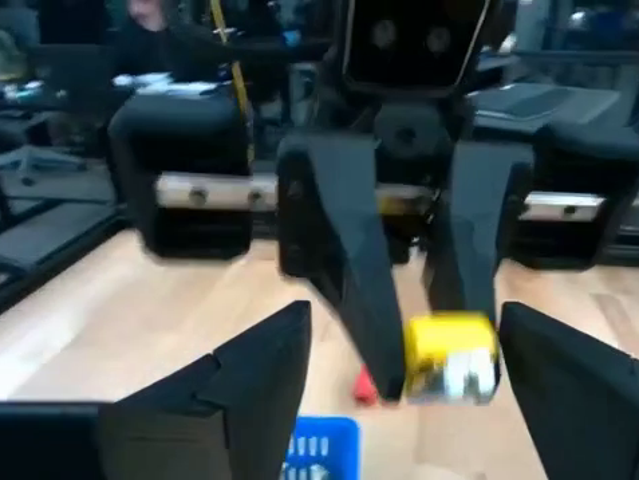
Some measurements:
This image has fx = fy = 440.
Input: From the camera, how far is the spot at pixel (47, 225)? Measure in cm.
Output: 263.9 centimetres from the camera.
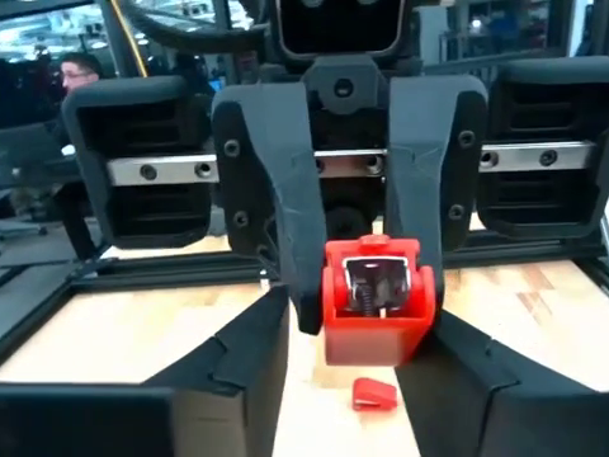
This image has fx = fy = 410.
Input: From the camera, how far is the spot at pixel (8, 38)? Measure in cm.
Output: 310.9 centimetres from the camera.
